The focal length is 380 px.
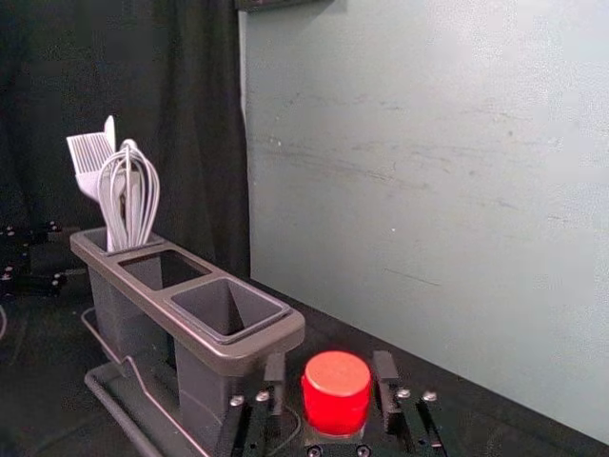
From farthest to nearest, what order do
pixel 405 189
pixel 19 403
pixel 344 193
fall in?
pixel 344 193, pixel 405 189, pixel 19 403

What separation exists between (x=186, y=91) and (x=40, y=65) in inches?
11.02

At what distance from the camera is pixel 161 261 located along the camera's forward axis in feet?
1.003

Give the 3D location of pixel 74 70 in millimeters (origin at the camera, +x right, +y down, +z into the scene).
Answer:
(-454, -314, 735)

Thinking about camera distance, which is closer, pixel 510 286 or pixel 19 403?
pixel 19 403

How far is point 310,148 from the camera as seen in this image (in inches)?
33.53

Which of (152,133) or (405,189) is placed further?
(152,133)

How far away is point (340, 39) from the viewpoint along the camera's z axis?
0.742 m

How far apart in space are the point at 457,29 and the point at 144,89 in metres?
0.642

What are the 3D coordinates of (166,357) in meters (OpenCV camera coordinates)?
(-0.135, 0.127, 0.369)

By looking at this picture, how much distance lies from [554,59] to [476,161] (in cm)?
17.8

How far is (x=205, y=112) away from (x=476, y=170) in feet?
2.048

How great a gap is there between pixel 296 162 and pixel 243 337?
2.366ft

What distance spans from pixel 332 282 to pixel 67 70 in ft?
2.340

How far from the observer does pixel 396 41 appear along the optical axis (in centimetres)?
67.3

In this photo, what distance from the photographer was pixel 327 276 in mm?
911

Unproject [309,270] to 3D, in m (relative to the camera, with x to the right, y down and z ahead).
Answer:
(0.014, 0.104, 0.944)

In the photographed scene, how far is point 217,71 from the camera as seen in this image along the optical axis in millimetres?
886

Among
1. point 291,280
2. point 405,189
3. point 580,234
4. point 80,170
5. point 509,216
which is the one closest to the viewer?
point 80,170

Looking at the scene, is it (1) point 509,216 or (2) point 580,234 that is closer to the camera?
(2) point 580,234

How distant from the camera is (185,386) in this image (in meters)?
0.245

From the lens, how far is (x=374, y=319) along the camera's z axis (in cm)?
85.4

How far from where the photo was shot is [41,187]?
761 millimetres
